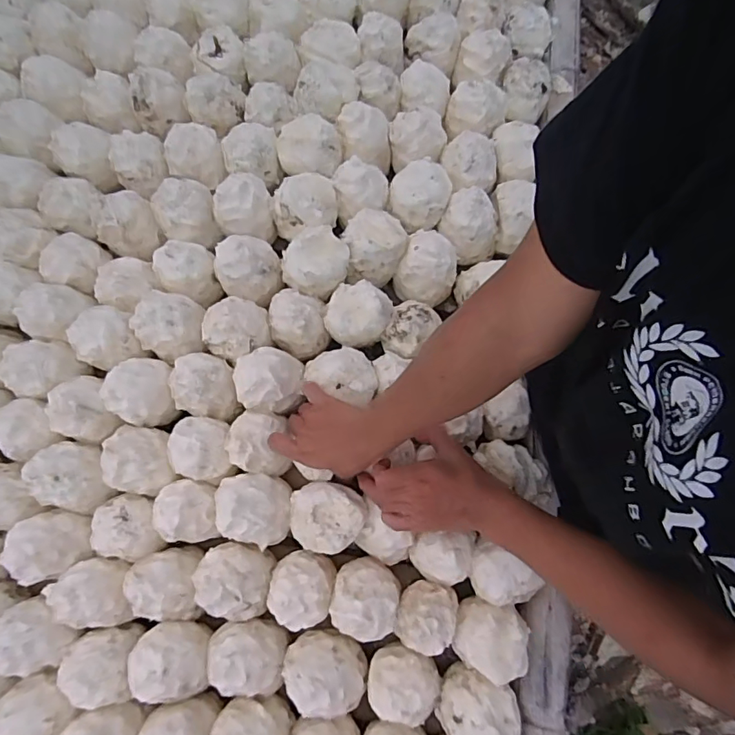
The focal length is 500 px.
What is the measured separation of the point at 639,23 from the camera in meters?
1.413

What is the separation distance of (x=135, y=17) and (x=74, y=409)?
0.599m

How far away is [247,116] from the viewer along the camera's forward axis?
2.362 feet

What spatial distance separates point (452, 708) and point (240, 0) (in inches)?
38.40

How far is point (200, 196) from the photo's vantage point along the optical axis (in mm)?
689

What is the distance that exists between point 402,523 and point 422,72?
62.1 cm

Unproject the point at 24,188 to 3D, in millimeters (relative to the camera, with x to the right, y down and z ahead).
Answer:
(-473, -248, 695)

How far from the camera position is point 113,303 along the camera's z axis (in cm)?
68.5

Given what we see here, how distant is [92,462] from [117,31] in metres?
0.613

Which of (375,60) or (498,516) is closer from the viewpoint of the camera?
(498,516)

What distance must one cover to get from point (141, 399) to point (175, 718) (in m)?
0.365

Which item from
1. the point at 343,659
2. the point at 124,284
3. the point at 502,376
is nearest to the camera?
the point at 502,376

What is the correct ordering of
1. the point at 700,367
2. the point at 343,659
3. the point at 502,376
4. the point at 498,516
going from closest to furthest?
the point at 700,367 < the point at 502,376 < the point at 498,516 < the point at 343,659

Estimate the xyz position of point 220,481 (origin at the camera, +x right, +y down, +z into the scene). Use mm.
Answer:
(-189, 147, 647)

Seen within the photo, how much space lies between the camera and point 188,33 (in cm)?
77.9

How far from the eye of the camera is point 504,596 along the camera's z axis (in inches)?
22.54

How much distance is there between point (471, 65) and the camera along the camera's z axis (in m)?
0.723

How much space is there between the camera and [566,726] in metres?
0.575

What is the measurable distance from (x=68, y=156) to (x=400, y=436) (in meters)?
0.610

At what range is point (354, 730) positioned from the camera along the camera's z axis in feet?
1.958

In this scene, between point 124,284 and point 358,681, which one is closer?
point 358,681

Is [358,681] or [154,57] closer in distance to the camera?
[358,681]

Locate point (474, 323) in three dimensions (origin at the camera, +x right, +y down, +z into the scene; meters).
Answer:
(0.081, -0.033, 0.383)
